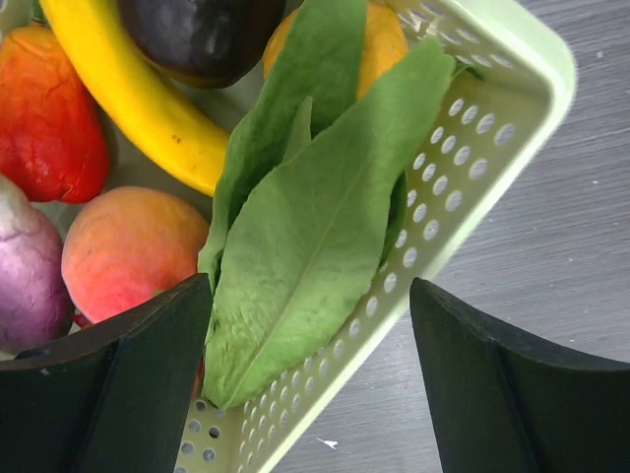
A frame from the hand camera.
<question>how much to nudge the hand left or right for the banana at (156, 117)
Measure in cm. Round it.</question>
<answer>It's 7 cm to the left.</answer>
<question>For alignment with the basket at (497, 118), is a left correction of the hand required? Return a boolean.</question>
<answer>false</answer>
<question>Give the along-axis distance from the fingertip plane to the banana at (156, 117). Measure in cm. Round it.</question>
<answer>6 cm forward.</answer>
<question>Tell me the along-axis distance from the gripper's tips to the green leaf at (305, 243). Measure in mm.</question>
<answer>Estimated 11 mm.</answer>
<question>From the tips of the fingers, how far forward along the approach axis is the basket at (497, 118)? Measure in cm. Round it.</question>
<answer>Around 4 cm forward.</answer>
